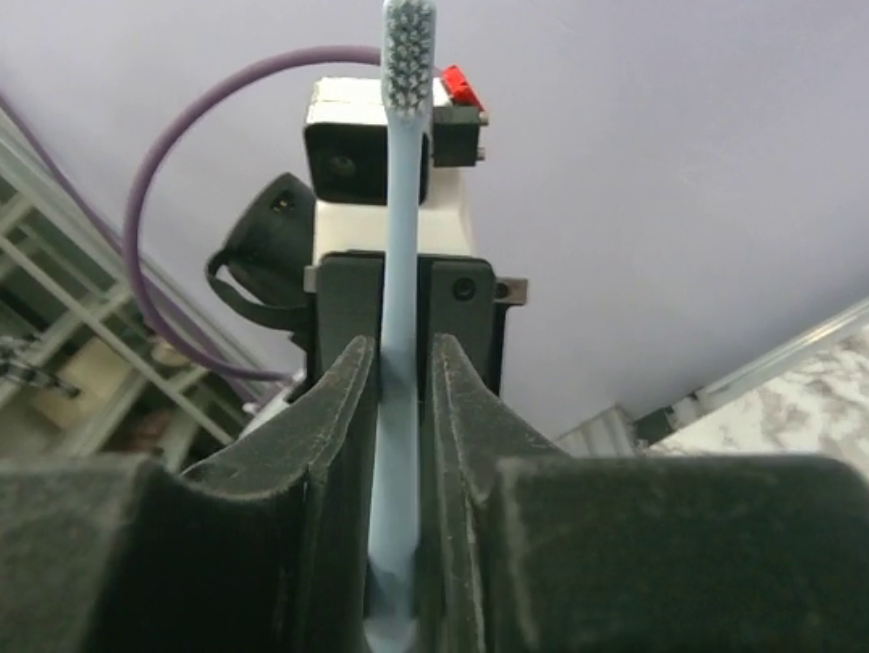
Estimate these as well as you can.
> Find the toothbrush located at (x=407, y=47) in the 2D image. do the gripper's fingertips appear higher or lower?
lower
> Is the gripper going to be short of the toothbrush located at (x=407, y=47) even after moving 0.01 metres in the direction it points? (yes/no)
yes
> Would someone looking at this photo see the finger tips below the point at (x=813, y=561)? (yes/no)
no
